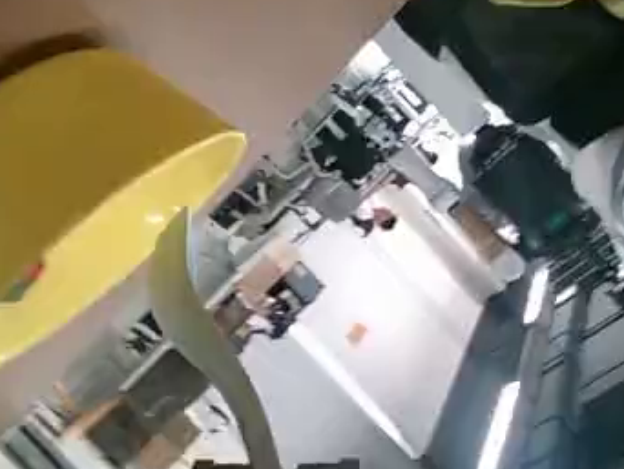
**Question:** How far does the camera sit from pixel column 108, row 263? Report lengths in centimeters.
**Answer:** It's 27.4cm away.

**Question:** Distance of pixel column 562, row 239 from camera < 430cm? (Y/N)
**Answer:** Y

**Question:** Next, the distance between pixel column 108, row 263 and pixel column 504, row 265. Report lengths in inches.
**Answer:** Roughly 81.1in in a straight line.

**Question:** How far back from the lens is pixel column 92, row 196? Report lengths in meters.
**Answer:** Around 0.169m.

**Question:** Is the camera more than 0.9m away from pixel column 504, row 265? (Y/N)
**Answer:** Y

